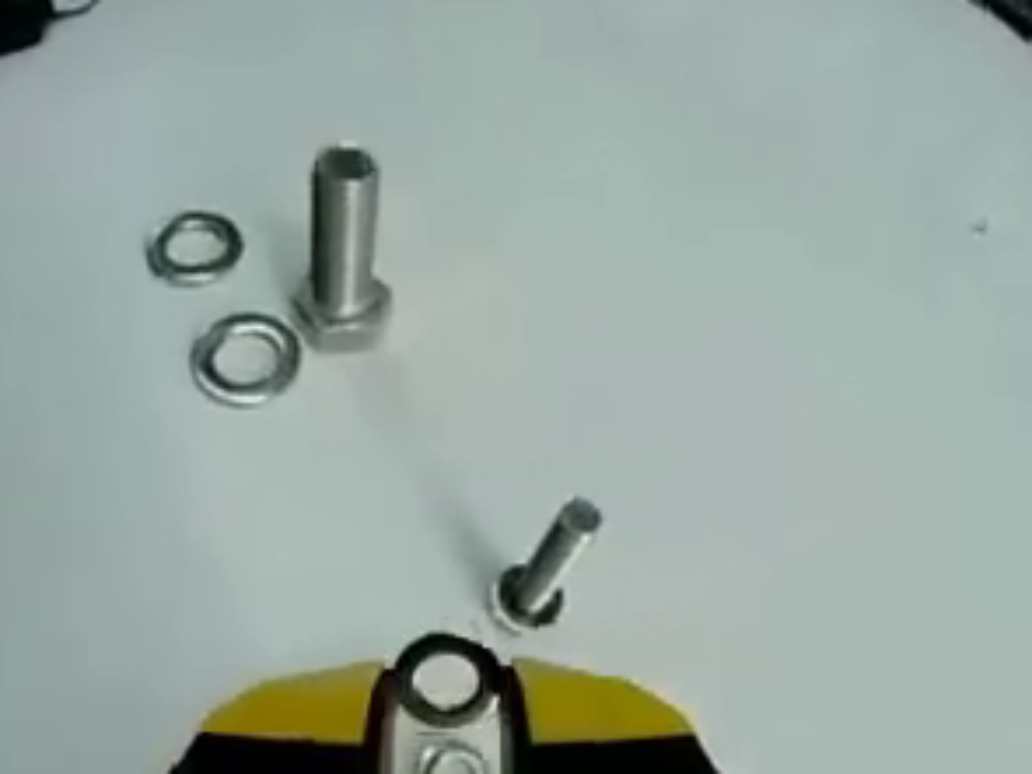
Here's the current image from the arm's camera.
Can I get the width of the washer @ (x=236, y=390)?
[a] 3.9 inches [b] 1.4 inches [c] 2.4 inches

b

